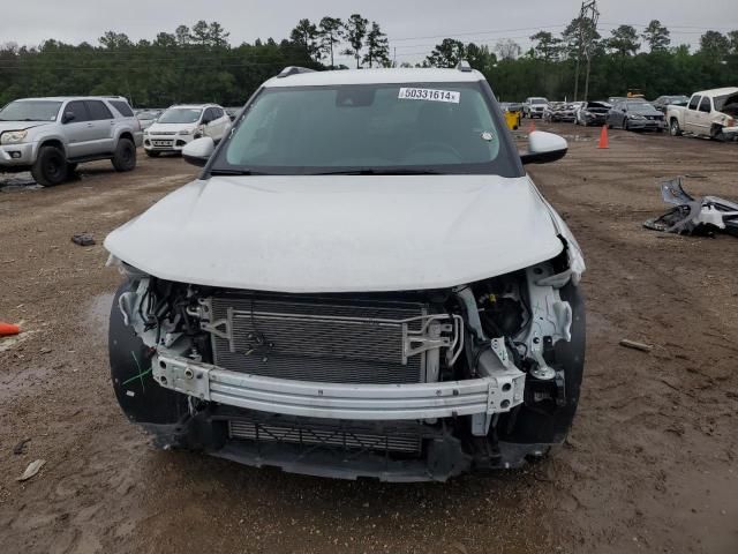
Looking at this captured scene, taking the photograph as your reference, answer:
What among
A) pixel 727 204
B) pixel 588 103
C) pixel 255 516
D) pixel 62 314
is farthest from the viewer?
pixel 588 103

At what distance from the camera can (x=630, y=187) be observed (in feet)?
38.0

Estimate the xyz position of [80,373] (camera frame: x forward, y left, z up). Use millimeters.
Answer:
(4000, 1971, -657)

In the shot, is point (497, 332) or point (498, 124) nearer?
point (497, 332)

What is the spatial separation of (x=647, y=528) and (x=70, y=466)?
2.75 m

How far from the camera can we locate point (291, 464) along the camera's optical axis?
8.02ft

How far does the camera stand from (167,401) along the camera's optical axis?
2.61 meters

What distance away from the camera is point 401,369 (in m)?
2.34

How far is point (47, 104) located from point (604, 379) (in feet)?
44.5

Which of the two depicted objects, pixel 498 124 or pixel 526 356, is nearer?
pixel 526 356

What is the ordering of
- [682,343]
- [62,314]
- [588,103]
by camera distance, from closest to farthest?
1. [682,343]
2. [62,314]
3. [588,103]

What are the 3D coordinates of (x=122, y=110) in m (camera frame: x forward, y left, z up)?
(15.21, 6.39, 4.32)

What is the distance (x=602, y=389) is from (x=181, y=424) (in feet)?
8.38

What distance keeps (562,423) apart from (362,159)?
181 centimetres

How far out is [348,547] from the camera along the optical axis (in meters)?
2.42

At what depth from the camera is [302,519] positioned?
2578 millimetres

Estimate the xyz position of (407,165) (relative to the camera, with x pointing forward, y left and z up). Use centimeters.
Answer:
(333, -22, 63)

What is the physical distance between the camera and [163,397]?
2611 mm

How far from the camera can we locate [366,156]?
3430 mm

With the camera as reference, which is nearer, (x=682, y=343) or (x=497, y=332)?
(x=497, y=332)

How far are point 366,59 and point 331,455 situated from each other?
8015cm

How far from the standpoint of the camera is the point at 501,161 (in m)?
3.31

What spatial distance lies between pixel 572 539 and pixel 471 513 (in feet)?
1.41
